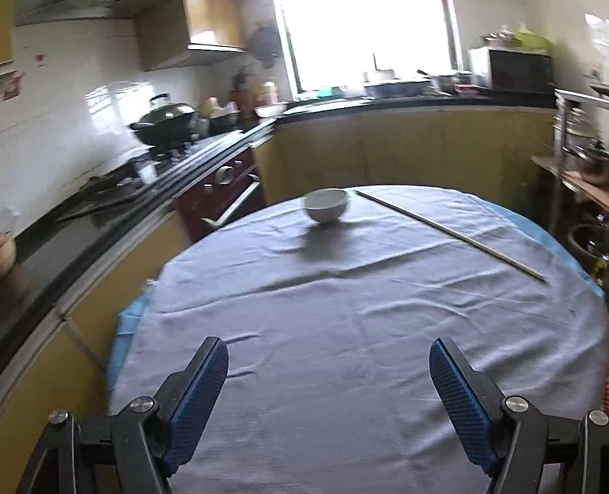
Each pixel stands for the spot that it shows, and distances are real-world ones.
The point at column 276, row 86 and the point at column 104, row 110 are 4 ft apart.
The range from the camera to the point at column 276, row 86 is 6 ft.
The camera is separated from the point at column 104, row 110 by 4 ft.
